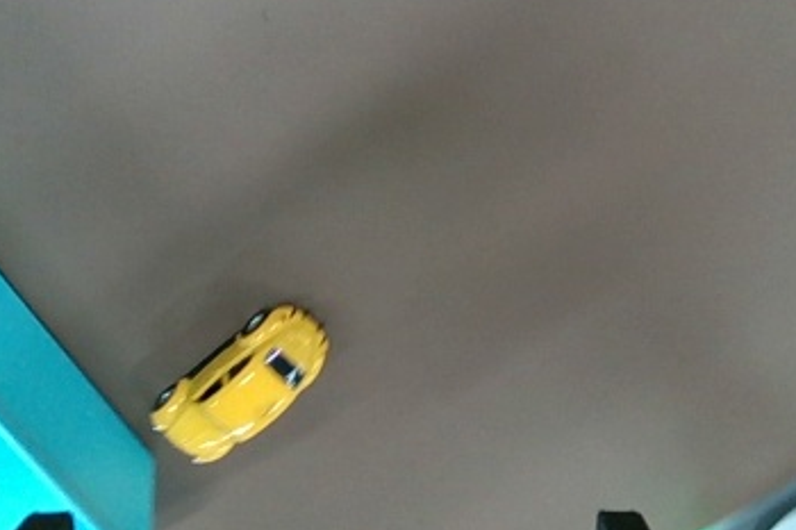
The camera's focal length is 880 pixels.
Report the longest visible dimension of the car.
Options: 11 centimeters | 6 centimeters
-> 11 centimeters
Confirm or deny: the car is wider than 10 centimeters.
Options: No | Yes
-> No
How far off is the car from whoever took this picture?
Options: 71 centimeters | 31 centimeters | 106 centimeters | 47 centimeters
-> 47 centimeters
